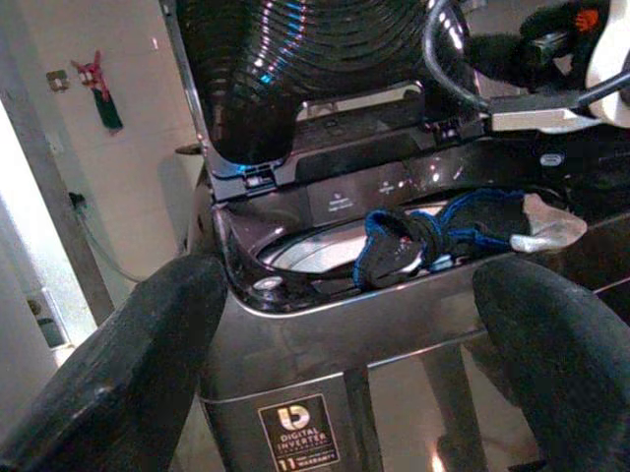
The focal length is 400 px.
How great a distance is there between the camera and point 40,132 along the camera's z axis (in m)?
0.210

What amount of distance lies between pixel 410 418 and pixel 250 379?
12.8 centimetres

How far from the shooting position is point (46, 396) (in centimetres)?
5.6

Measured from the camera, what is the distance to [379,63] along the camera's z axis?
1.895 feet

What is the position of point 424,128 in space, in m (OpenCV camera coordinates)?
(0.170, -0.185, 0.649)

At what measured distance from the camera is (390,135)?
2.098 ft

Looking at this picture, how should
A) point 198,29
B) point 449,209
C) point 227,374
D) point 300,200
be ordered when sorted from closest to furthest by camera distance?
1. point 227,374
2. point 449,209
3. point 198,29
4. point 300,200

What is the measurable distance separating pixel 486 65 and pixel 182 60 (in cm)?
43.1

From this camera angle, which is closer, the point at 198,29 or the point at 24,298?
the point at 24,298

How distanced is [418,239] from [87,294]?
22.8cm

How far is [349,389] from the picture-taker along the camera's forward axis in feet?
0.947

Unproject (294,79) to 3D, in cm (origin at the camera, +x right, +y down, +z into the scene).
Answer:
(-3.8, -22.6, 55.0)

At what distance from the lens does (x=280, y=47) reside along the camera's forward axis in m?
0.539

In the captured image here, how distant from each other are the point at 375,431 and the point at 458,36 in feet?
1.899

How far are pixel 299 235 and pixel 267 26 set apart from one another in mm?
310

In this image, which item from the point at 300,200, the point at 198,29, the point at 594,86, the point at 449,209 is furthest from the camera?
the point at 300,200

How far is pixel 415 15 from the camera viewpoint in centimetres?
58.5

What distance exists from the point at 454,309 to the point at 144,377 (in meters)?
0.265

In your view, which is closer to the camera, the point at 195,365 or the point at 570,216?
the point at 195,365

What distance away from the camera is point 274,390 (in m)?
0.282

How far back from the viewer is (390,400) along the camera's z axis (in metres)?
0.296

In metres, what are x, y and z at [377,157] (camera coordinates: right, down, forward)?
(0.091, -0.135, 0.648)

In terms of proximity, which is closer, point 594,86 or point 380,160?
point 594,86
